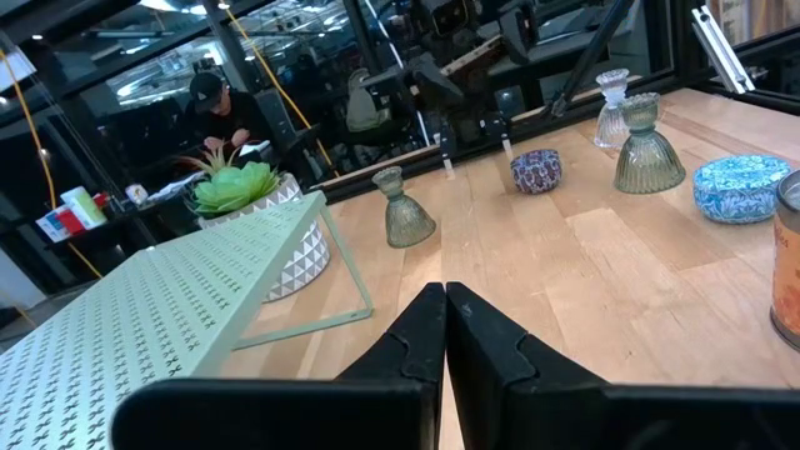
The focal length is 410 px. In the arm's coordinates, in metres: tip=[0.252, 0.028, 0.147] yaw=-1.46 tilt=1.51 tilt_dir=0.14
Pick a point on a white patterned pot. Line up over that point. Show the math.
White patterned pot: pixel (306, 264)
Where the gripper would land: below the picture
Error right in the picture: about -0.197 m
Error up in the picture: about 0.374 m
Picture right, in the arm's axes = (cos(yaw), sin(yaw)) = (cos(-1.46), sin(-1.46)) = (0.111, -0.994)
Picture up, in the arm's axes = (-sin(yaw), cos(yaw)) = (0.994, 0.111)
Move = error right * picture right + error up * picture up = -0.197 * (0.111, -0.994) + 0.374 * (0.994, 0.111) = (0.350, 0.237) m
Target = tip + move = (0.252, 0.028) + (0.350, 0.237) = (0.602, 0.265) m
Length of the move = sqrt(0.350^2 + 0.237^2) = 0.423 m
Lined up already (within 0.02 m)? 0.423 >= 0.02, so no
